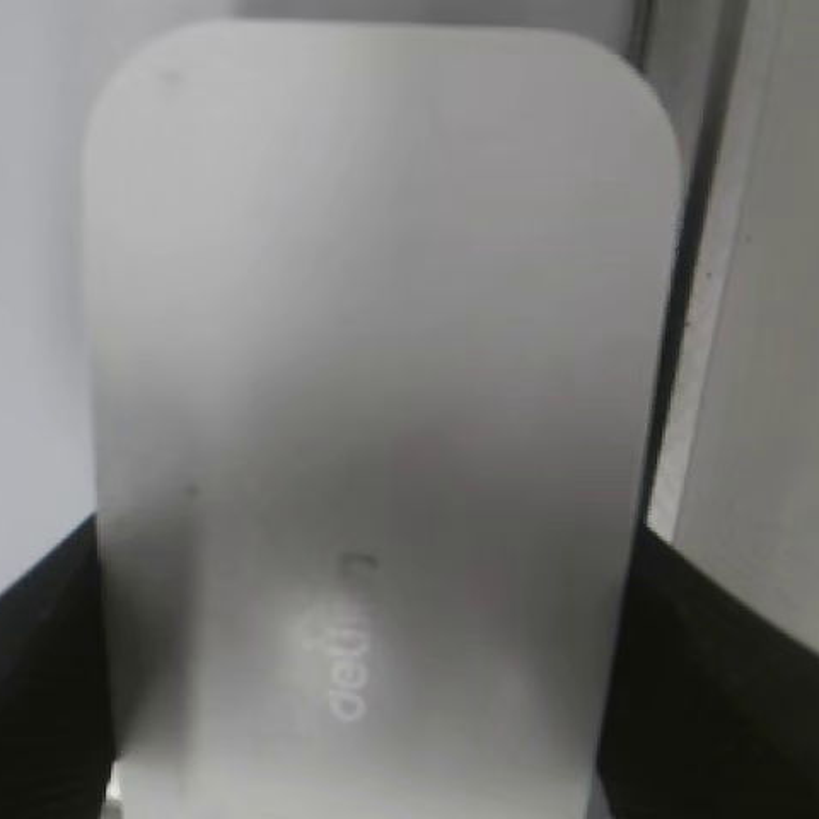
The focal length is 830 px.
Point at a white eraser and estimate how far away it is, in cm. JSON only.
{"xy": [374, 425], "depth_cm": 8.9}
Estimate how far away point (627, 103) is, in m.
0.082
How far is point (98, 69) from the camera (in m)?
0.136
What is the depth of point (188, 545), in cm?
9.3
